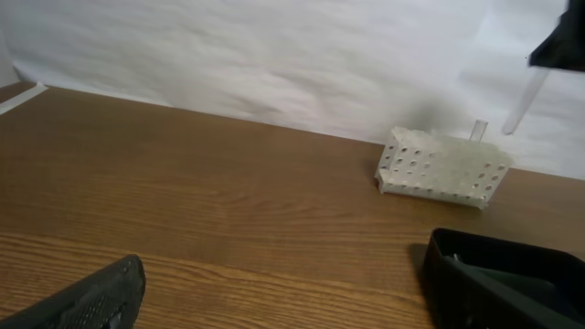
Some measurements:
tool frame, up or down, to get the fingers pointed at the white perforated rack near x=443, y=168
down
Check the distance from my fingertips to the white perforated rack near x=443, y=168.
17.3 inches
